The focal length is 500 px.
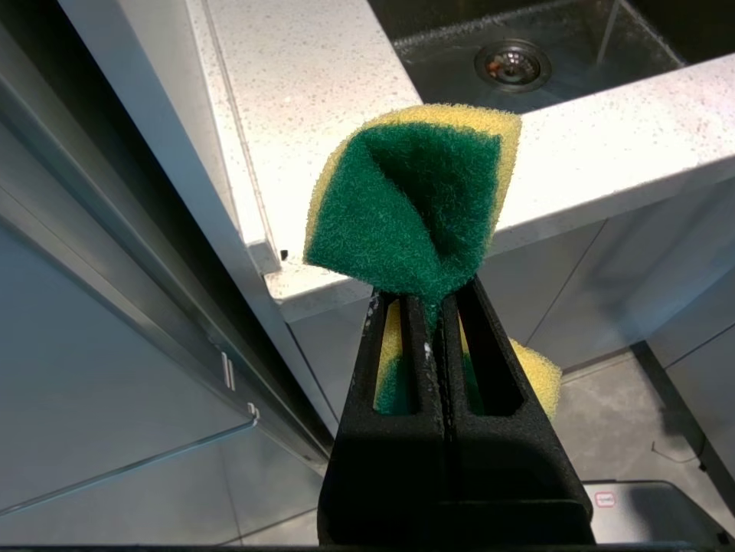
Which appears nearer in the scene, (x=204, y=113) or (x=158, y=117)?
(x=158, y=117)

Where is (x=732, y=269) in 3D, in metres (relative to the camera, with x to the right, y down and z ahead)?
(0.603, -0.011, 0.797)

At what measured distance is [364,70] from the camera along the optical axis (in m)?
0.446

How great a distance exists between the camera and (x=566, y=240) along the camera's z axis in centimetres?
47.3

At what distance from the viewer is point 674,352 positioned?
101.7 cm

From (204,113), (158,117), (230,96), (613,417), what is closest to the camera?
(158,117)

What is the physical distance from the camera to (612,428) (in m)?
1.021

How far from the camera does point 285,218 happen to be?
0.370 m

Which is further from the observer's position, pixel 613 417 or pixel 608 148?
pixel 613 417

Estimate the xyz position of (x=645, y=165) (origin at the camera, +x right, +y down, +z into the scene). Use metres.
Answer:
(0.221, -0.089, 0.389)

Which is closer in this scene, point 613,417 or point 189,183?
point 189,183

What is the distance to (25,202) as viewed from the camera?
7.65 inches

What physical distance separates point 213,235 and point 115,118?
0.270 ft

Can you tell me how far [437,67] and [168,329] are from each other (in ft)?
2.147

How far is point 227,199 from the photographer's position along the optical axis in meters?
0.294

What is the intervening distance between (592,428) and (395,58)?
0.892 metres

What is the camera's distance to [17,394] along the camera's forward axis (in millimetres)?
288

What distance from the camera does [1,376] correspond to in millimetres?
268

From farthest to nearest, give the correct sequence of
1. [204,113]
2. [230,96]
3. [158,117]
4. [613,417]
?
1. [613,417]
2. [230,96]
3. [204,113]
4. [158,117]

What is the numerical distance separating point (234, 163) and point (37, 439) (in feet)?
0.772

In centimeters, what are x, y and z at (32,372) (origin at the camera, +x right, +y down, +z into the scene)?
(-18.4, 5.3, 27.4)

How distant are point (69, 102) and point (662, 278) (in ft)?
2.431

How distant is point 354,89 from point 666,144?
265 mm
